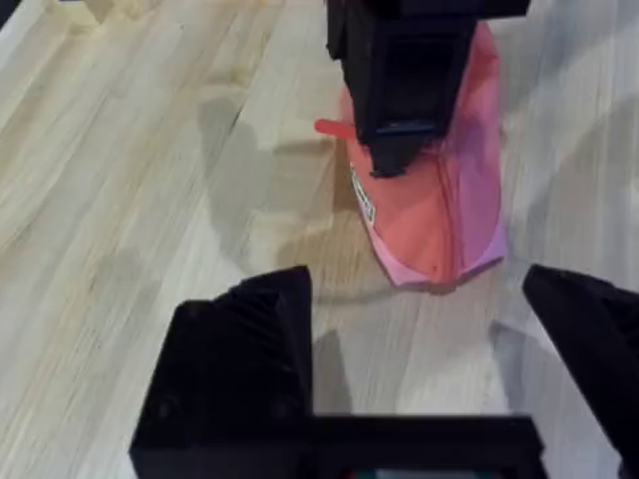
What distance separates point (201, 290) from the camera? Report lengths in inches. Approximately 13.6in
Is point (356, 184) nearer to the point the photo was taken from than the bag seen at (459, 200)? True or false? False
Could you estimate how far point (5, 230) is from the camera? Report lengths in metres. Approximately 0.399m
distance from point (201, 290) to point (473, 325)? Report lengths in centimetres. Approximately 18.6cm
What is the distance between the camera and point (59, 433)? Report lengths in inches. Approximately 12.4in
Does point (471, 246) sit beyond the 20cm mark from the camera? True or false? True
